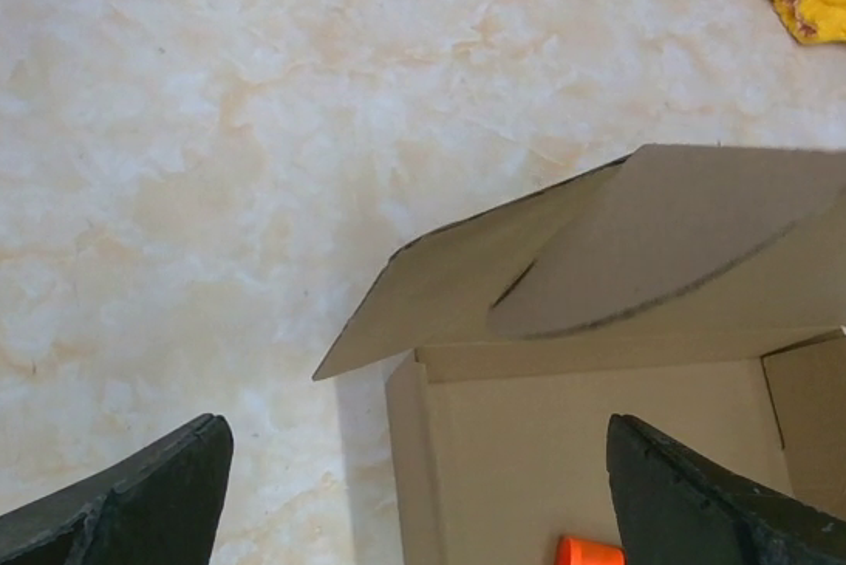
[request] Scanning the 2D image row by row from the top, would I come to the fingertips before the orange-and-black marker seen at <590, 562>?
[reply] Yes.
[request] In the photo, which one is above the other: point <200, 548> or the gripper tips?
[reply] In the photo, the gripper tips are above point <200, 548>.
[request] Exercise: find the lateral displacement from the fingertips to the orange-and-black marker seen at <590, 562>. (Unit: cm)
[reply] 9.2 centimeters to the right, more or less.
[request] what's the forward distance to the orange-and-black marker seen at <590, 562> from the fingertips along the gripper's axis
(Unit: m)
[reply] Roughly 0.059 meters.
